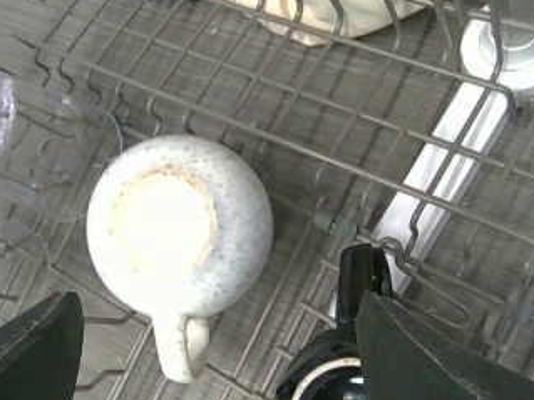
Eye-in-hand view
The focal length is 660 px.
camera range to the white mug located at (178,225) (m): 0.307
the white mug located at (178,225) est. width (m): 0.090
